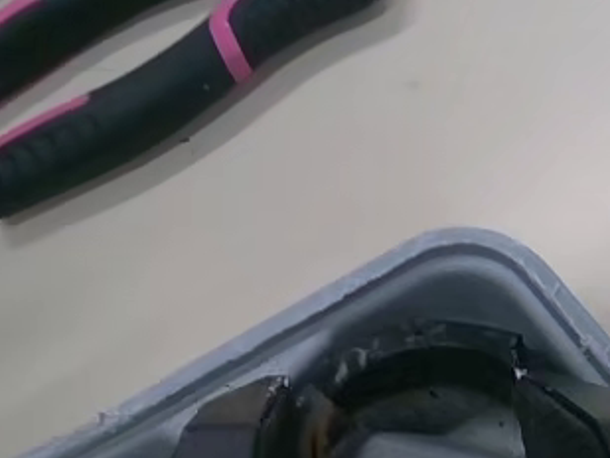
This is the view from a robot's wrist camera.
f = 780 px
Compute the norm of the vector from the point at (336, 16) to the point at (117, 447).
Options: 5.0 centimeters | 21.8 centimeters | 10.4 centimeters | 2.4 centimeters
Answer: 10.4 centimeters
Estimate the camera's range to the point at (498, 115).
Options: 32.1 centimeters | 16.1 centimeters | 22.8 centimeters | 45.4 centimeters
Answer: 16.1 centimeters
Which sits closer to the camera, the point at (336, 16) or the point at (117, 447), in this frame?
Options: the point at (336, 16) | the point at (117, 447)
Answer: the point at (117, 447)
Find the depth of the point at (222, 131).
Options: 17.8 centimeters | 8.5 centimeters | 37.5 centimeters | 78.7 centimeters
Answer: 17.8 centimeters
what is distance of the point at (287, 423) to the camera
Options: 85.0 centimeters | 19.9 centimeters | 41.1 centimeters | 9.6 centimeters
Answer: 9.6 centimeters
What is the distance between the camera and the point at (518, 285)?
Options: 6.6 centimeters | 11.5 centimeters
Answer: 11.5 centimeters
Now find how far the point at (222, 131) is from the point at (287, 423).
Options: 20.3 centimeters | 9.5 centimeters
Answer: 9.5 centimeters
